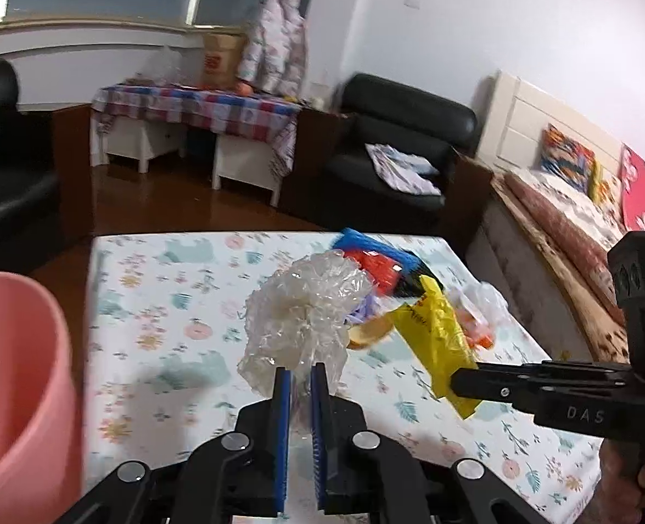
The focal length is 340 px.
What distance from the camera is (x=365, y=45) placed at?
1.787 meters

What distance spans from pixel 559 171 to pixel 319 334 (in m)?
2.046

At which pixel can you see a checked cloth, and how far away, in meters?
(200, 108), 1.508 meters

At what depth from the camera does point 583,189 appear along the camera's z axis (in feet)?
4.995

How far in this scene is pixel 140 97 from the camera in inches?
60.08

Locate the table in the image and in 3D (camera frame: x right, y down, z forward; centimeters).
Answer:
[167,322], at (-13.6, 5.2, 27.2)

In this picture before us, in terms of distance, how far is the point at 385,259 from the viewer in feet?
1.095

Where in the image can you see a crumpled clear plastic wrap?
(304,311)

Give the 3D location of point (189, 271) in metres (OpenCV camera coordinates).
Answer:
(-0.139, 0.009, 0.337)

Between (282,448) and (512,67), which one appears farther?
(512,67)

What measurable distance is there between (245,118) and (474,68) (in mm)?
1410

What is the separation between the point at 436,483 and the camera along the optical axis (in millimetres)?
64

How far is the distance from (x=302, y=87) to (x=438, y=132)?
840mm

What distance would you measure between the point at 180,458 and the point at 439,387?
175mm

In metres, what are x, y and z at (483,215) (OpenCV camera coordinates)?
(0.721, -0.215, 1.388)

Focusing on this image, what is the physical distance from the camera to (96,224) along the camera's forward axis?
121.9 centimetres

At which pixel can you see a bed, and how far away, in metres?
[573, 224], 0.792 metres

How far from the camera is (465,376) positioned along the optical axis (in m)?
0.183

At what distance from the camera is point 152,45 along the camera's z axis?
175.8 centimetres

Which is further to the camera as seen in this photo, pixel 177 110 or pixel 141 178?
pixel 141 178

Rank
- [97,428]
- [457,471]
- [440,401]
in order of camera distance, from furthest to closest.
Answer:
[440,401], [97,428], [457,471]
